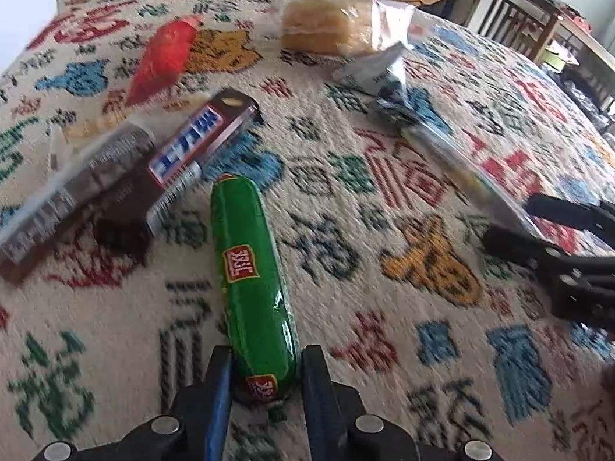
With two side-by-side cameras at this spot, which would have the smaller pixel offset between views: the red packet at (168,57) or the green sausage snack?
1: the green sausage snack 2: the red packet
2: the red packet

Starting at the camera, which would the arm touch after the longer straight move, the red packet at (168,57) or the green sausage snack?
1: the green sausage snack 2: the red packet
2: the red packet

